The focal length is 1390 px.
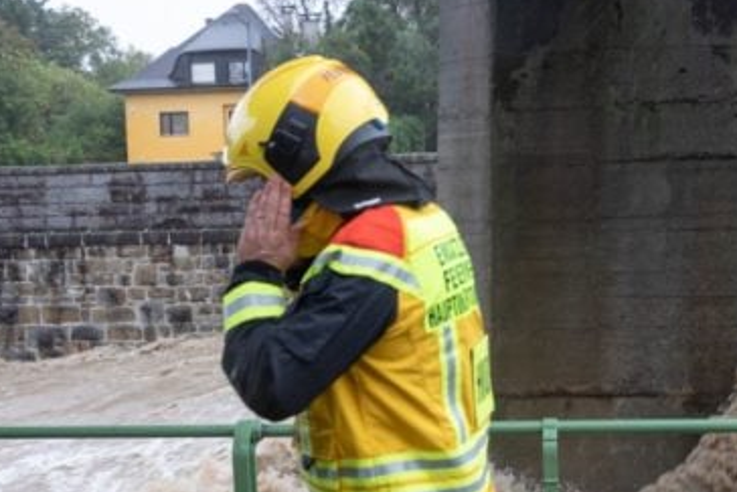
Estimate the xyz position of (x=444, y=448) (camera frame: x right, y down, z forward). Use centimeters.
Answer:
(17, 45, 305)

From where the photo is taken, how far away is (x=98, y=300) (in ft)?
73.3

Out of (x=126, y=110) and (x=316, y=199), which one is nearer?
(x=316, y=199)

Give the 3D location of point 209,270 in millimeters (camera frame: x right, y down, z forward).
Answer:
(-2489, 388, 22083)

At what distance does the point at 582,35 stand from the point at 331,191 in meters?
7.85

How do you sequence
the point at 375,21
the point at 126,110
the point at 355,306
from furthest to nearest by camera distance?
the point at 126,110, the point at 375,21, the point at 355,306

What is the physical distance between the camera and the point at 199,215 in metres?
22.3

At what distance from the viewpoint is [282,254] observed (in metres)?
3.14

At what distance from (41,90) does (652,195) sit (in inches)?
1959

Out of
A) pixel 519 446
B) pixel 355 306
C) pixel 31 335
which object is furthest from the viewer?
pixel 31 335

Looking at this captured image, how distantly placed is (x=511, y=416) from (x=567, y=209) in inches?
66.6

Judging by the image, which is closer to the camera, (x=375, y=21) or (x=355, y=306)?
(x=355, y=306)

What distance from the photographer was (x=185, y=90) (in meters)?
57.1

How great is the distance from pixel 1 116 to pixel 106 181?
3272 cm

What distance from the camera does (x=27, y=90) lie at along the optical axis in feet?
180

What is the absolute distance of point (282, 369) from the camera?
285 cm

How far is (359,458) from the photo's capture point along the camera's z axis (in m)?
3.03

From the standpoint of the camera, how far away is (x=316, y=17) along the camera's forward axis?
162 feet

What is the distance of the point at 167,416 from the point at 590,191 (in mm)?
8022

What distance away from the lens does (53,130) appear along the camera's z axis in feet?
201

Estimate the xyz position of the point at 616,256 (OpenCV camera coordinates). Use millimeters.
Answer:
(1919, 76, 10649)

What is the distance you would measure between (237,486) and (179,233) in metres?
17.8

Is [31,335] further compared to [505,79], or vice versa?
[31,335]
